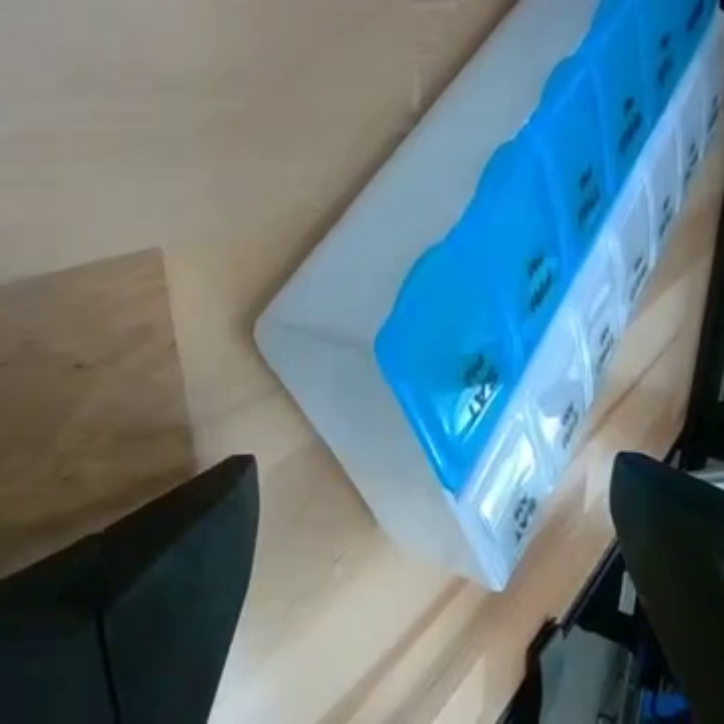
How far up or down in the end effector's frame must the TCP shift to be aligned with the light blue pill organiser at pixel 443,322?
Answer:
up by 2.5 cm
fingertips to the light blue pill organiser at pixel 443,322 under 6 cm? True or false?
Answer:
true
